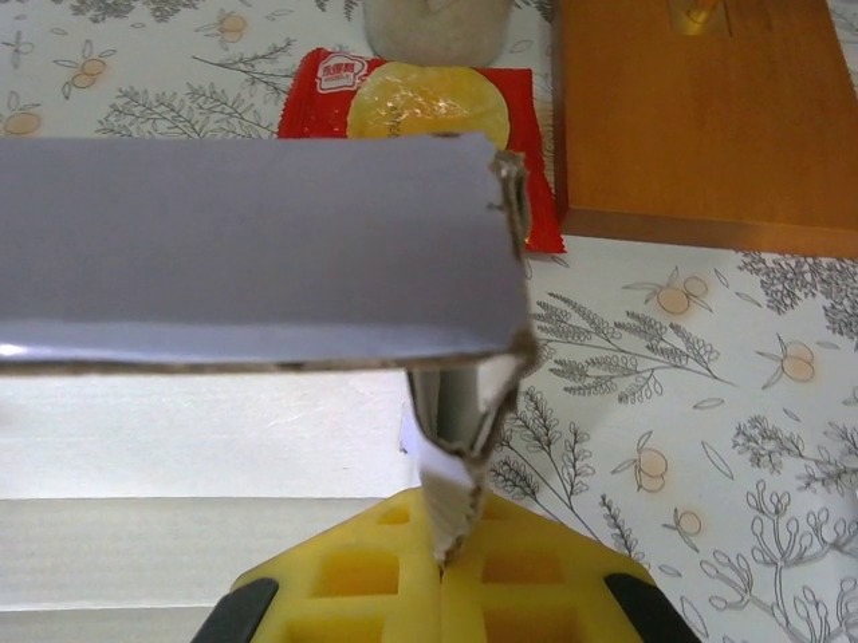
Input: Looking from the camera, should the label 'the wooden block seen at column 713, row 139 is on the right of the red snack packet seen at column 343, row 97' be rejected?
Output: No.
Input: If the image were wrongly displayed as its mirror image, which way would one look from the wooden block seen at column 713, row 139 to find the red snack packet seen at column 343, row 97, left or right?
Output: Right.
